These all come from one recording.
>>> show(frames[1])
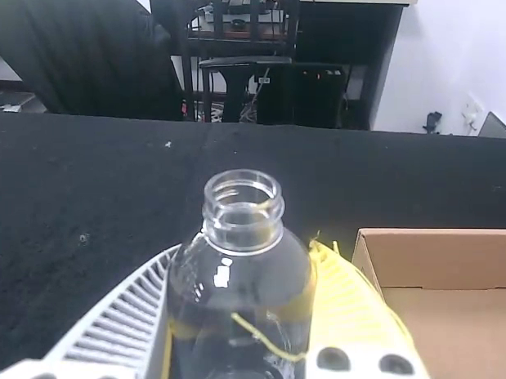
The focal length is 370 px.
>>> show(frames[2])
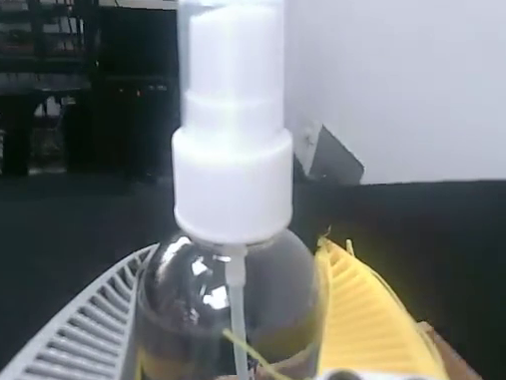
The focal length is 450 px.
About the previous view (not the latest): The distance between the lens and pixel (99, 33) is 72.8cm.
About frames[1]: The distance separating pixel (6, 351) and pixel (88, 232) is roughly 10.4cm.
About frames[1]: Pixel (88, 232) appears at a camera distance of 30.4cm.
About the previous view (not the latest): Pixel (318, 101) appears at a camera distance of 161.1cm.
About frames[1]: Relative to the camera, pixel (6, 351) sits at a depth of 22.3cm.
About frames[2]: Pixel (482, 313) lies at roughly 37.9cm from the camera.
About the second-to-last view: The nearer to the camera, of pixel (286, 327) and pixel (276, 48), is pixel (286, 327).
